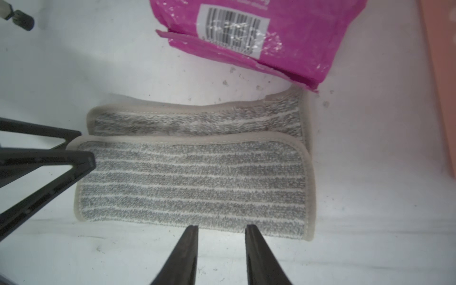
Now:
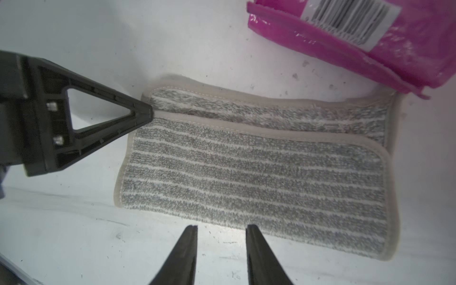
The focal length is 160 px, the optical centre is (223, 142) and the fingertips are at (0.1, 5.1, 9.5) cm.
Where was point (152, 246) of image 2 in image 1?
[127, 254]
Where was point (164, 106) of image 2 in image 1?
[109, 127]
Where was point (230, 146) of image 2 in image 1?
[168, 155]
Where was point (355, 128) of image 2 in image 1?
[274, 122]
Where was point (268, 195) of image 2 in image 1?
[206, 194]
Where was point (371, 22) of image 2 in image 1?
[250, 34]
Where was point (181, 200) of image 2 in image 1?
[132, 208]
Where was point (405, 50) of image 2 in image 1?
[285, 53]
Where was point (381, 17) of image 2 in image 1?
[256, 29]
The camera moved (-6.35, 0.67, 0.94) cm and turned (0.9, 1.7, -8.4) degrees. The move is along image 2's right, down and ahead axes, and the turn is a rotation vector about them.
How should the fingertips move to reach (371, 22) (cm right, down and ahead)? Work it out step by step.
In image 1: (250, 34)
Lens distortion: small
Corrected for the turn = (250, 34) rotated by (-0.9, -1.7, 8.4) degrees = (260, 43)
Disparity in x = 260 - 371 = -111 px
Pixels from centre = 260 - 223 = 37 px
Depth = (focal length · move right - pixels from centre · move ahead) / disparity = (160 · (-6.35) - 37 · 0.94) / (-111) = (-1016 - 34.78) / (-111) = -1050.78 / (-111) = 9.5 cm
Right of the camera ≈ 8.8 cm
Down from the camera ≈ -6.6 cm
From the fingertips = (right, down, depth) - fingertips = (8.8, -6.6, 9.5) - (0.1, 5.1, 9.5) = (8.7, -11.7, 0.0) cm
Between the fingers? no
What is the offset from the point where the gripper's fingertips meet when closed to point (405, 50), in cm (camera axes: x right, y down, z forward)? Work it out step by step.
In image 1: (285, 53)
Lens distortion: small
Corrected for the turn = (285, 53) rotated by (-0.9, -1.7, 8.4) degrees = (291, 67)
Disparity in x = 291 - 405 = -114 px
Pixels from centre = 291 - 223 = 68 px
Depth = (focal length · move right - pixels from centre · move ahead) / disparity = (160 · (-6.35) - 68 · 0.94) / (-114) = (-1016 - 63.92) / (-114) = -1079.92 / (-114) = 9.5 cm
Right of the camera ≈ 10.8 cm
Down from the camera ≈ -5.1 cm
From the fingertips = (right, down, depth) - fingertips = (10.8, -5.1, 9.5) - (0.1, 5.1, 9.5) = (10.7, -10.2, 0.0) cm
Between the fingers? no
